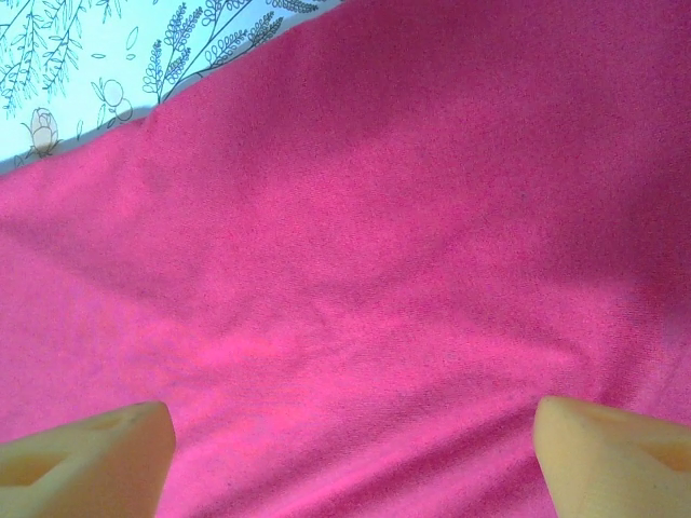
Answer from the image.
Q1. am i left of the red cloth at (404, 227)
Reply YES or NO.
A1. YES

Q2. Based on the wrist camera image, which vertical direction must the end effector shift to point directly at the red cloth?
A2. up

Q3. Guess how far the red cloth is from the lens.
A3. about 132 mm

